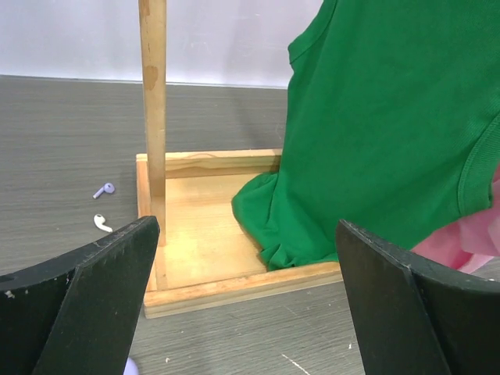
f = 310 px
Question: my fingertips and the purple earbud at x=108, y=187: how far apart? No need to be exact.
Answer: 0.39 m

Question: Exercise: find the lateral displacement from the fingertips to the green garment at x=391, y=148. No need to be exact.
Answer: right: 0.15 m

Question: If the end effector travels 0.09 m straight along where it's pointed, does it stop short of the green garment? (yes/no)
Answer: yes

